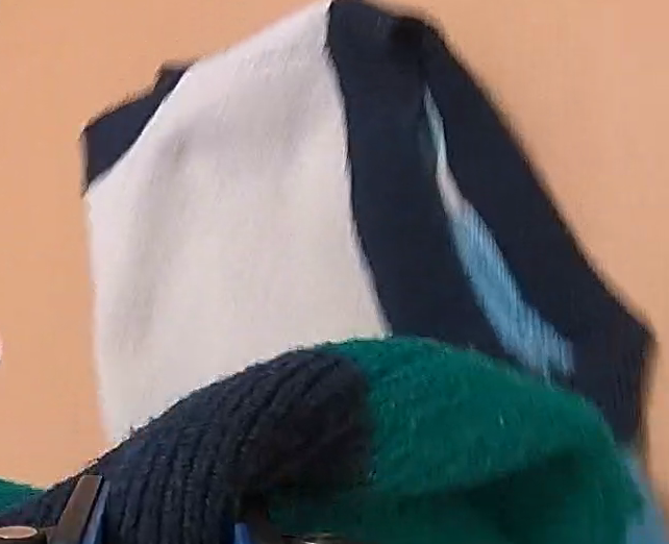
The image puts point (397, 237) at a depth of 33.5 centimetres.
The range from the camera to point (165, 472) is 11.4 centimetres.
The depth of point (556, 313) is 31.4 centimetres.
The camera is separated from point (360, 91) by 35.7 centimetres.
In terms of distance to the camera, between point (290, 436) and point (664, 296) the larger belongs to point (664, 296).
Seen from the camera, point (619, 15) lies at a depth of 34.9 centimetres.
